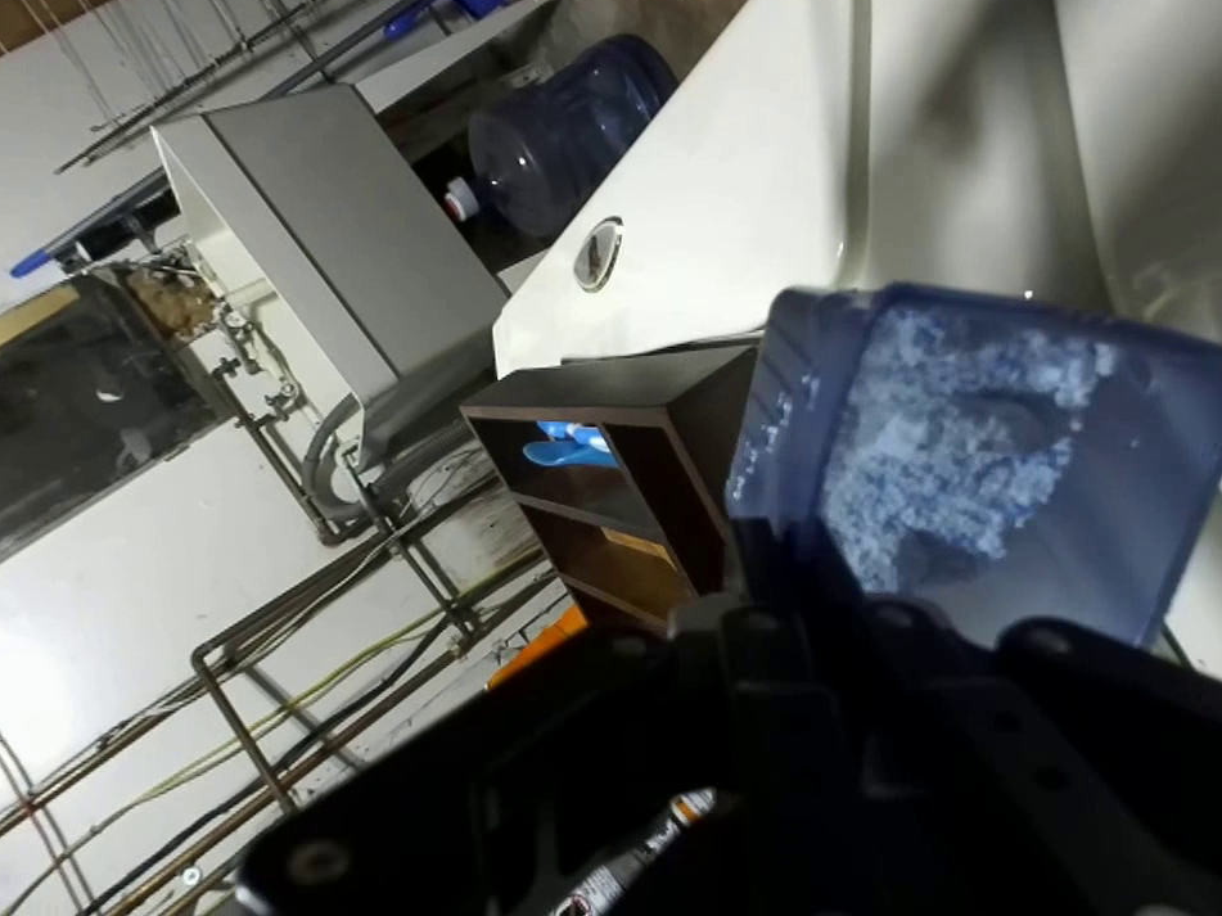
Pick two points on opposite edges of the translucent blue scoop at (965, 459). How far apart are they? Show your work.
Actual span ≈ 8.2 cm
Endpoints: (748, 403), (1202, 520)
Span in the image = √((1202 − 748)² + (520 − 403)²) = 469 px
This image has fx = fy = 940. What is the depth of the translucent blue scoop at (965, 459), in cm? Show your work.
Depth = focal length × actual span / span in the image = 940 × 8.2 / 469 = 16.4 cm
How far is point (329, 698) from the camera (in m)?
2.52
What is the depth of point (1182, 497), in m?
0.15
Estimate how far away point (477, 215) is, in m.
2.15
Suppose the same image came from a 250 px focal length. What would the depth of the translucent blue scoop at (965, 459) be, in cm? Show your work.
Depth = focal length × actual span / span in the image = 250 × 8.2 / 469 = 4.4 cm
